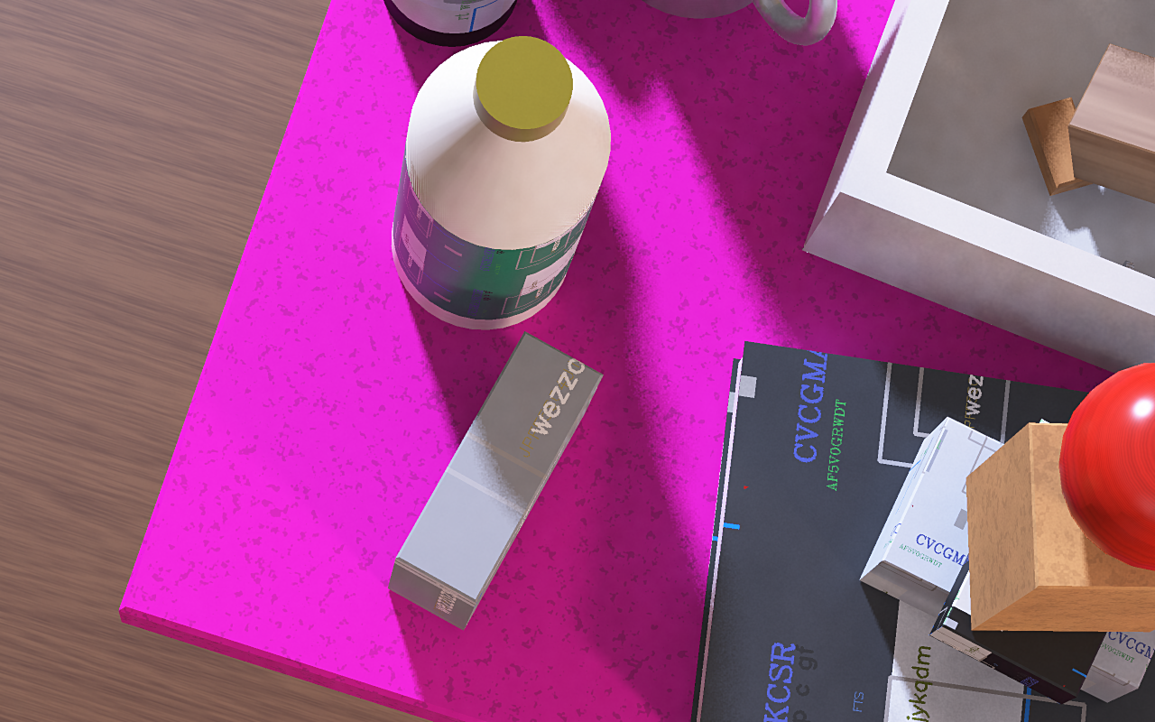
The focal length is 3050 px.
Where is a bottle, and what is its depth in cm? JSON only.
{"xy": [497, 181], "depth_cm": 96.4}
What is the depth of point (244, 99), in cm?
178.9
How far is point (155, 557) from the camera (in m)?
1.071
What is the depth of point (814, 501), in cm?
107.2
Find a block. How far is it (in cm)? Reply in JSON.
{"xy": [1053, 144], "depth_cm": 112.6}
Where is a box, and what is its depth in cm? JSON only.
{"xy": [494, 480], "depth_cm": 102.5}
